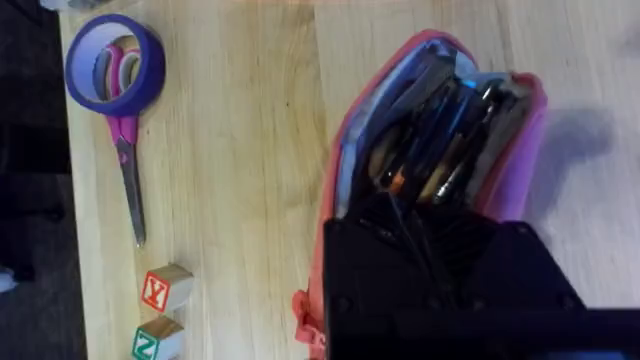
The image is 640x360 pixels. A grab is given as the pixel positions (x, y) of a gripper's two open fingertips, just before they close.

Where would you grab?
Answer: [[150, 263], [202, 302]]

